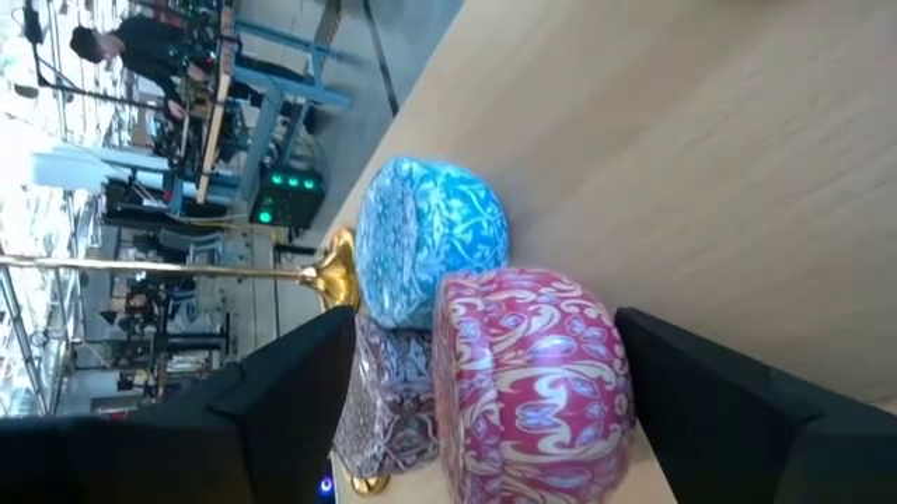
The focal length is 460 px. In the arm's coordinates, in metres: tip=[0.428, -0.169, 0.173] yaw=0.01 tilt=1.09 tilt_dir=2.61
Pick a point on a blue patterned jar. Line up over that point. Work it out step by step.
Blue patterned jar: pixel (425, 234)
Going straight down, the gripper lands at: (490, 326)
Gap right in the picture ≈ -0.035 m
Gap up in the picture ≈ 0.027 m
Picture right, in the arm's axes = (cos(yaw), sin(yaw)) = (cos(0.01), sin(0.01)) = (1.000, 0.010)
Picture up, in the arm's axes = (-sin(yaw), cos(yaw)) = (-0.010, 1.000)
Move = gap right × picture right + gap up × picture up = -0.035 × (1.000, 0.010) + 0.027 × (-0.010, 1.000) = (-0.035, 0.027) m
Target = tip + move = (0.428, -0.169) + (-0.035, 0.027) = (0.393, -0.142) m
Length of the move = √((-0.035)² + 0.027²) = 0.044 m
Already lined up (within 0.02 m)? 0.044 ≥ 0.02, so no
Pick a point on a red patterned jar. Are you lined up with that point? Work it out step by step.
Red patterned jar: pixel (530, 377)
Going straight down, the gripper lands at: (490, 326)
Gap right in the picture ≈ 0.022 m
Gap up in the picture ≈ -0.008 m
Picture right, in the arm's axes = (cos(yaw), sin(yaw)) = (cos(0.01), sin(0.01)) = (1.000, 0.010)
Picture up, in the arm's axes = (-sin(yaw), cos(yaw)) = (-0.010, 1.000)
Move = gap right × picture right + gap up × picture up = 0.022 × (1.000, 0.010) + (-0.008) × (-0.010, 1.000) = (0.022, -0.008) m
Target = tip + move = (0.428, -0.169) + (0.022, -0.008) = (0.450, -0.177) m
Length of the move = √(0.022² + (-0.008)²) = 0.023 m
Lined up (within 0.02 m)? 0.023 ≥ 0.02, so no
